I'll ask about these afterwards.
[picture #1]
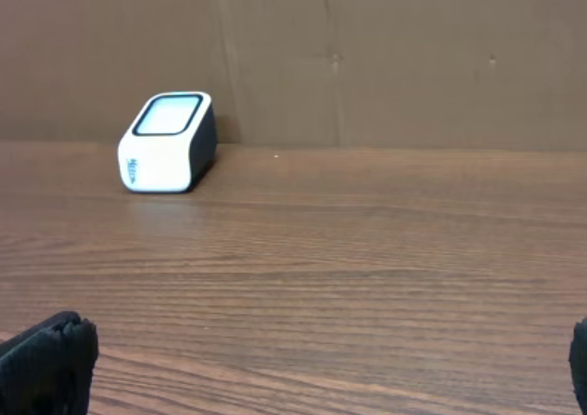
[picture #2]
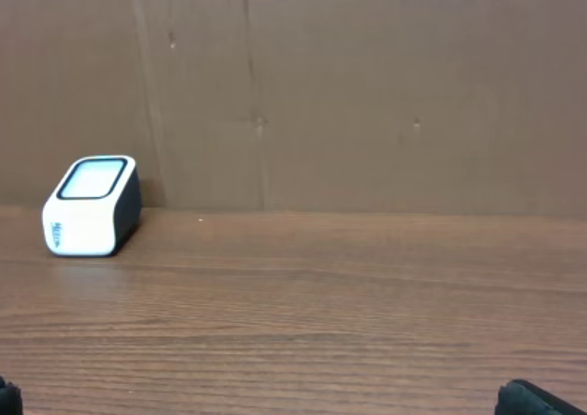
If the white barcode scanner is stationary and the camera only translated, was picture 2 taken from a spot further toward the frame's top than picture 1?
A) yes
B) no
A
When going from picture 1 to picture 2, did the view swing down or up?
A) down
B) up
B
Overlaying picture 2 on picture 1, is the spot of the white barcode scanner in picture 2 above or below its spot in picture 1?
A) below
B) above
A
